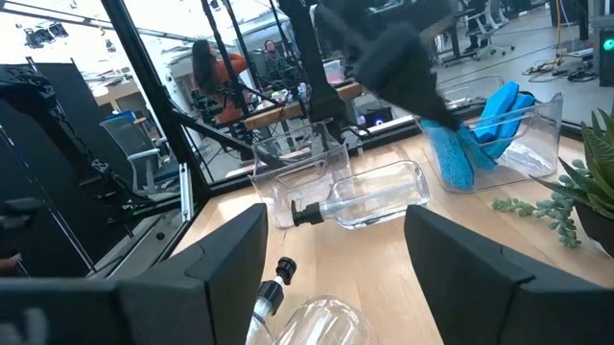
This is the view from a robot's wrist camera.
Hey, which is nearer the camera, the spot at pixel x=468, y=34 or the spot at pixel x=190, y=187? Answer in a sentence. The spot at pixel x=190, y=187 is nearer the lens.
Measure the straight-line distance from the spot at pixel x=358, y=64 to the spot at pixel x=471, y=327. Roughly is fine. Tell me briefly. 25 centimetres
In this picture, how far from the camera is the spot at pixel x=358, y=64? Roughly is fine. Answer in a sentence. The depth is 28 centimetres.
